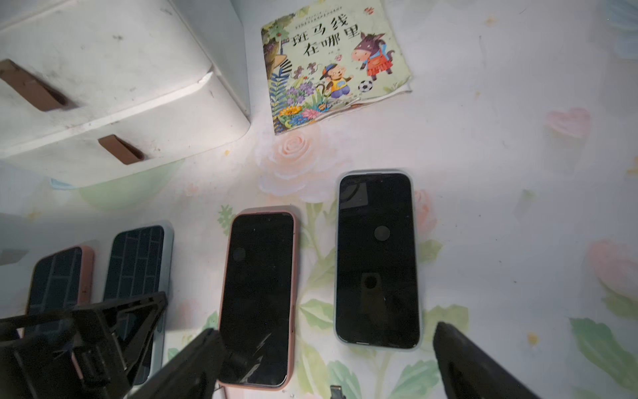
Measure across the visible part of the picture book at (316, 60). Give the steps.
True size ≈ 17.2 cm
Edge pixels: (267, 77), (393, 35)
Size in the image = sqrt((393 - 267)^2 + (77 - 35)^2) = 133 px
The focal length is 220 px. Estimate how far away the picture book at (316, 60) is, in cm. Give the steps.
Distance from the camera = focal length * true size / size in the image = 220 * 17.2 / 133 = 28.5 cm
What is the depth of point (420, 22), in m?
0.29
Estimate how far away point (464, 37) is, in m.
0.27
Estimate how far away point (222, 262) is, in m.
0.24
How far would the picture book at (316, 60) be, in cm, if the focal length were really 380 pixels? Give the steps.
Distance from the camera = focal length * true size / size in the image = 380 * 17.2 / 133 = 49.1 cm
